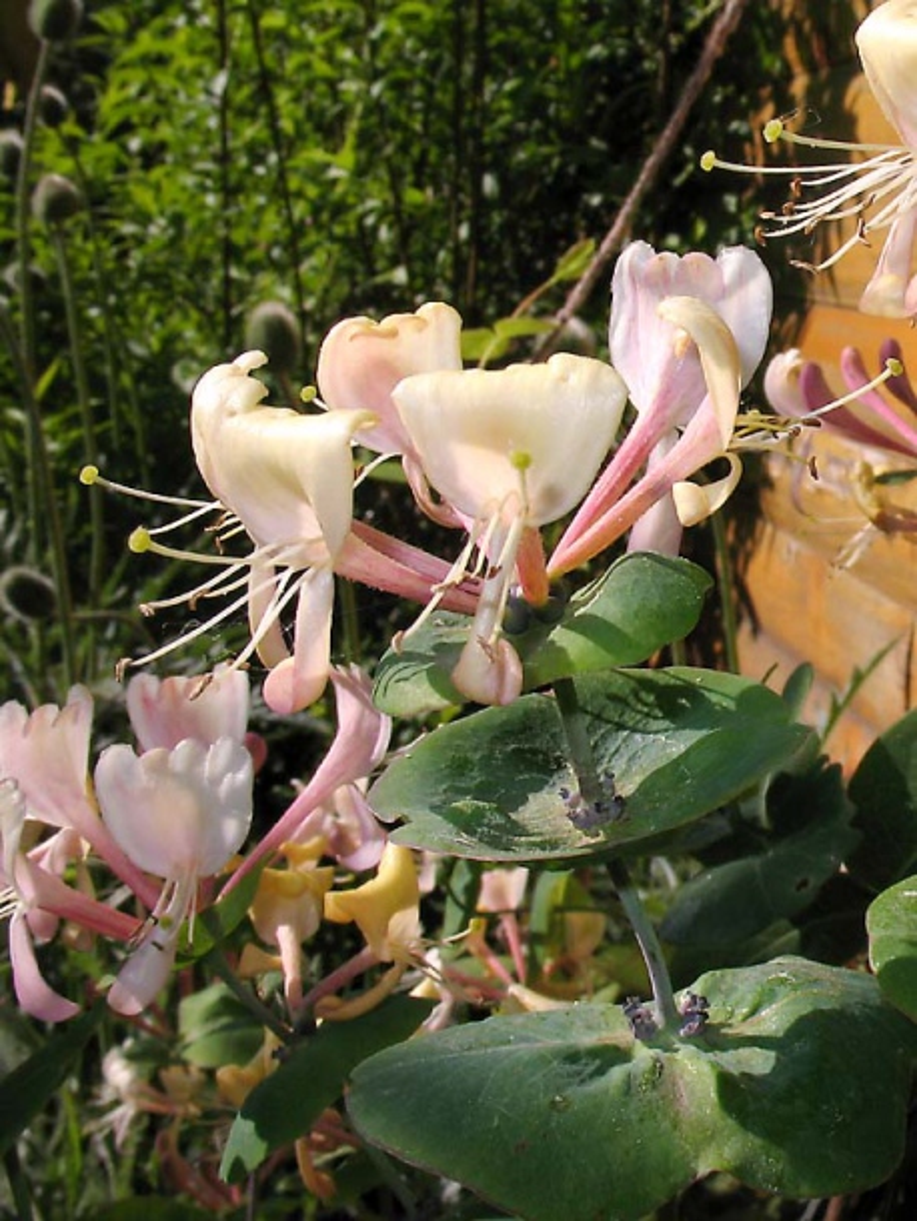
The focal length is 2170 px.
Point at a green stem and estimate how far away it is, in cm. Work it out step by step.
Position in the image: (27, 295)
Endpoints: (35, 563), (39, 47)
Size in pixels = √((39 − 35)² + (563 − 47)²) = 516 px
Physical size ≈ 13.5 cm
Depth = focal length × physical size ÷ size in pixels = 2170 × 13.5 ÷ 516 = 56.8 cm
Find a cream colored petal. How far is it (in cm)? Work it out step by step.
Position in the image: (513, 431)
Endpoints: (411, 439), (619, 423)
Size in pixels = √((619 − 411)² + (439 − 423)²) = 209 px
Physical size ≈ 2.1 cm
Depth = focal length × physical size ÷ size in pixels = 2170 × 2.1 ÷ 209 = 21.8 cm
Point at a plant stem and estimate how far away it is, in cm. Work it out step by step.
Position in the image: (83, 413)
Endpoints: (59, 225), (91, 653)
Size in pixels = √((91 − 59)² + (653 − 225)²) = 429 px
Physical size ≈ 11.9 cm
Depth = focal length × physical size ÷ size in pixels = 2170 × 11.9 ÷ 429 = 60.2 cm
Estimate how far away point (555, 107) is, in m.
0.789
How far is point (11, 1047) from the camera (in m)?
0.327
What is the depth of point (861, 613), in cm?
56.6
